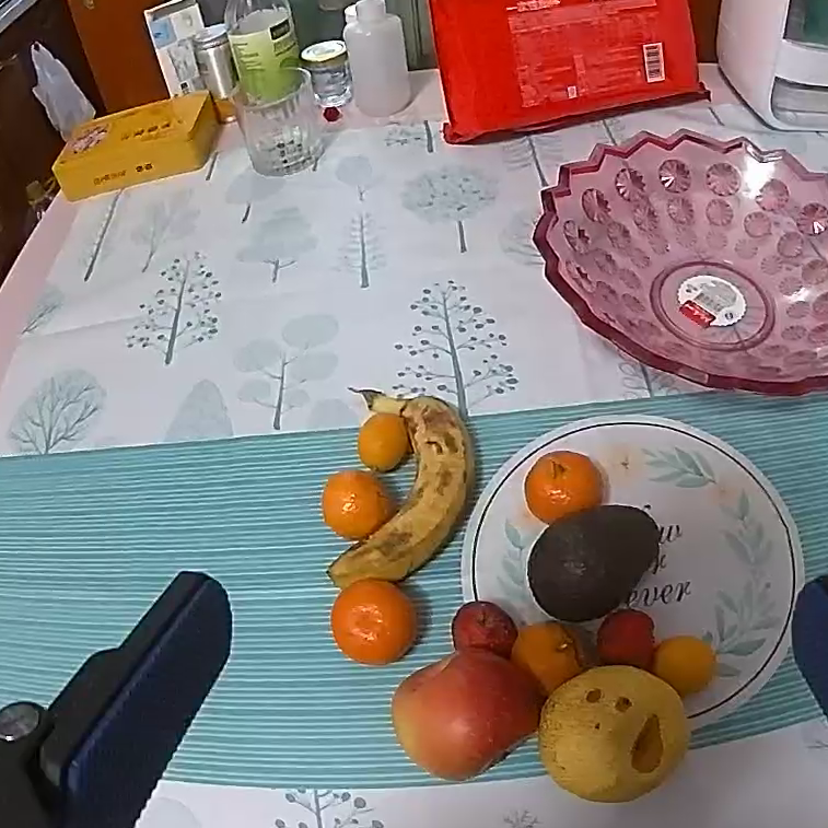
(1) what's the camera-frame offset from the spotty banana seen at column 412, row 534 to the dark avocado seen at column 590, row 558 (left/right, up/down, forward/back)?
Solution: right by 9.4 cm / down by 0.5 cm / back by 3.4 cm
(2) Assuming the yellow box seen at column 158, row 139 stays put, should the spotty banana be carried down or up in the picture to reach it?
Solution: up
(3) Reply with right or left: which side of the spotty banana is the yellow box seen at column 158, row 139 on in the image?
Solution: left
